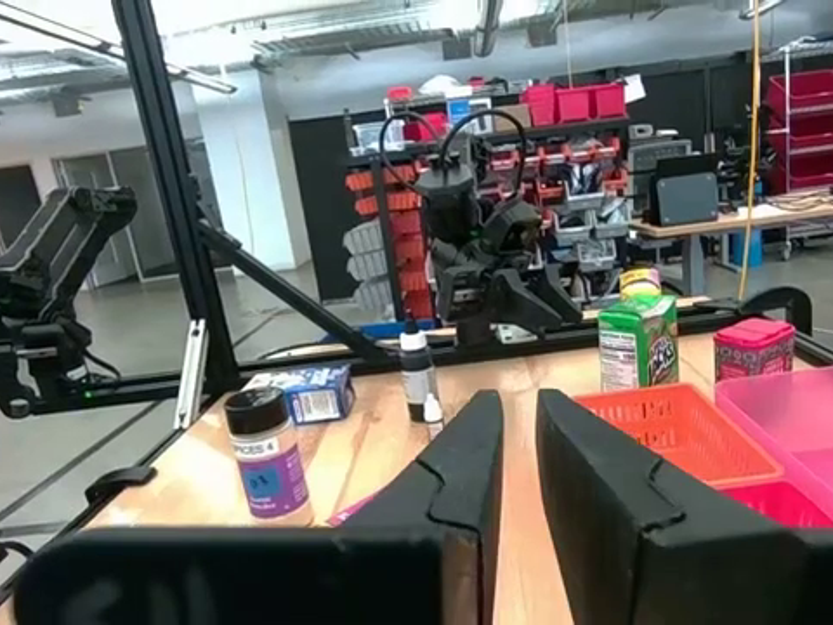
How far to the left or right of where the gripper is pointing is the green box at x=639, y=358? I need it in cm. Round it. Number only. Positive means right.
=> 14
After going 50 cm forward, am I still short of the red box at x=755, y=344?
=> no
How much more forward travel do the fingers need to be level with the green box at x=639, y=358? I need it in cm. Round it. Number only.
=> 34
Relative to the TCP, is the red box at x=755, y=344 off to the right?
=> yes
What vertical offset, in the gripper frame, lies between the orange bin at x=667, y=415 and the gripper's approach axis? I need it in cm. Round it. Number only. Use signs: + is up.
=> -19
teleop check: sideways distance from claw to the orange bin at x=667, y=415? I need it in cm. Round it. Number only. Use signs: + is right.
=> 17
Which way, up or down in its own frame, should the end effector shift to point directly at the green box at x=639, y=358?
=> down
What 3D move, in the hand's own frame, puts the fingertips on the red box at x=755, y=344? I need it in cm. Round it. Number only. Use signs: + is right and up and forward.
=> [24, -14, 35]
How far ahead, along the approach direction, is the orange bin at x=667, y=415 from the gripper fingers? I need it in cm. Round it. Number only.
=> 32
